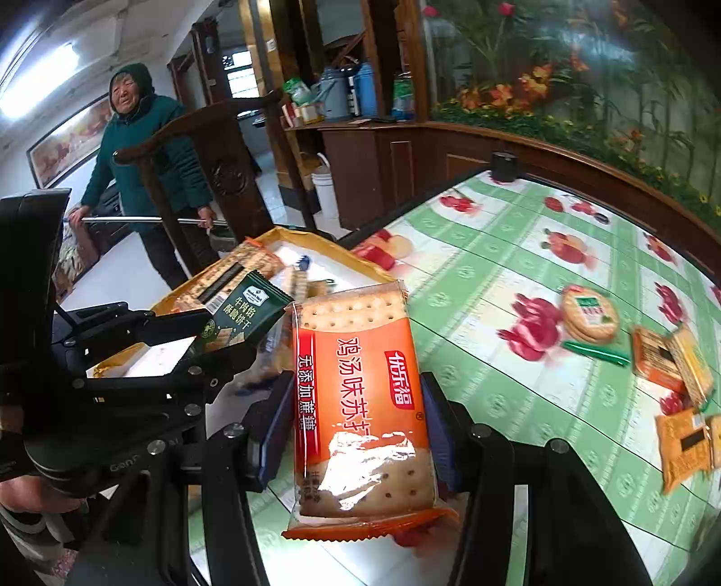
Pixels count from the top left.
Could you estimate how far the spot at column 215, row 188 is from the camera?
About 528 mm
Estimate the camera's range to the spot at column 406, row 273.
About 308 mm
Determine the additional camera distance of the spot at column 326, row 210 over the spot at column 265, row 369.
About 1772 mm
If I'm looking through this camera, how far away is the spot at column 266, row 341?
About 172 mm
